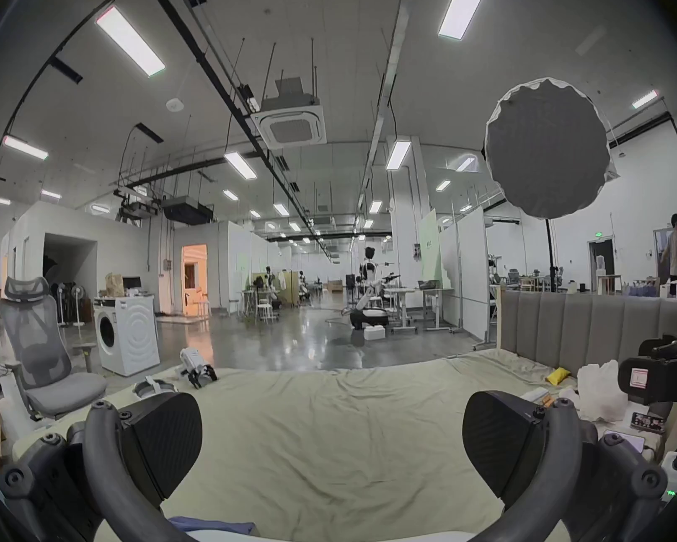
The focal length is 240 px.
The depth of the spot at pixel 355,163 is 7.126 m.
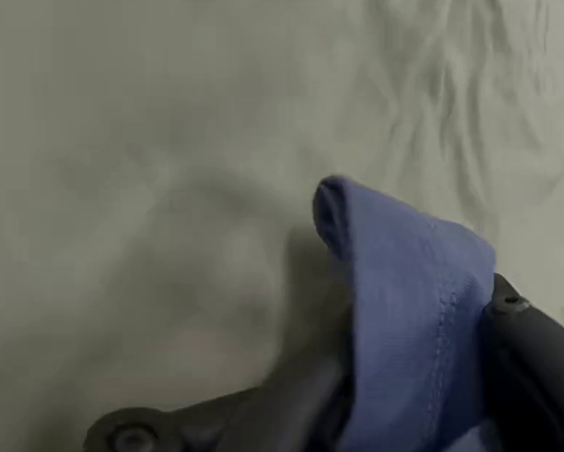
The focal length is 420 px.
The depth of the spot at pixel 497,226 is 0.217 m.
